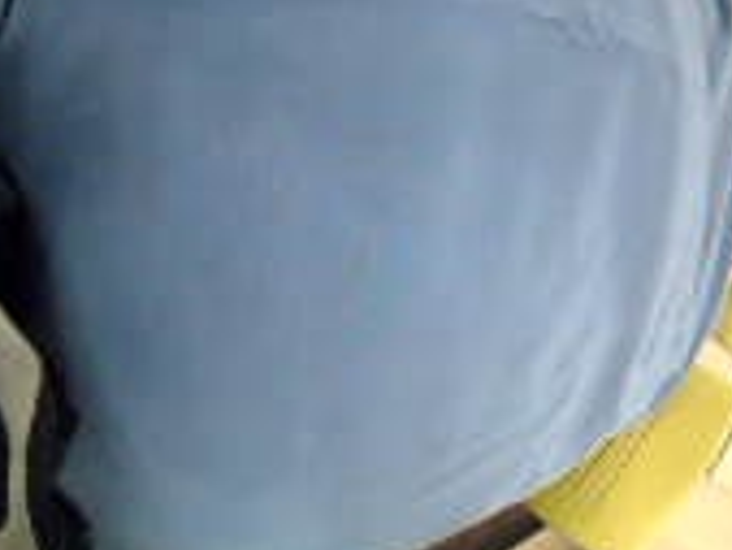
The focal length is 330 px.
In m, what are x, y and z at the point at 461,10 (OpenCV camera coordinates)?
(0.024, -0.074, 0.071)

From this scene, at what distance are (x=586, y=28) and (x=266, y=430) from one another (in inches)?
7.07

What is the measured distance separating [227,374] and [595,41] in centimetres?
17.2

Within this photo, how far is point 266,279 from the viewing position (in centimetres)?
7.9

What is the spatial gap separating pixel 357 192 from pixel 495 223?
47 mm

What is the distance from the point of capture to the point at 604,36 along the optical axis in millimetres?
88

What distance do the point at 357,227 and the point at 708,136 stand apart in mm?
272

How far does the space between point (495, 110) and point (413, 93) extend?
2.8 centimetres

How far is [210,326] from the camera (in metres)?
0.077

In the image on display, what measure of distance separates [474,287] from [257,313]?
2.57 inches

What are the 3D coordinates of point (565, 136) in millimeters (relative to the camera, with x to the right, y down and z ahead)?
(71, -50, 97)

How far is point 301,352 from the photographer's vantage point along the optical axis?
88mm

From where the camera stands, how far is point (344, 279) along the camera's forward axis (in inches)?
3.37

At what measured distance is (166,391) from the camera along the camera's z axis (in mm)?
78

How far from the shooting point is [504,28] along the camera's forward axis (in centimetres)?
7.6

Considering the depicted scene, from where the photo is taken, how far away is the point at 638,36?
94 millimetres

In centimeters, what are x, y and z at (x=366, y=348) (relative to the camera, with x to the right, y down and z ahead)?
(0.0, 2.1, 9.4)

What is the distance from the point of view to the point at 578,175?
10.5 centimetres
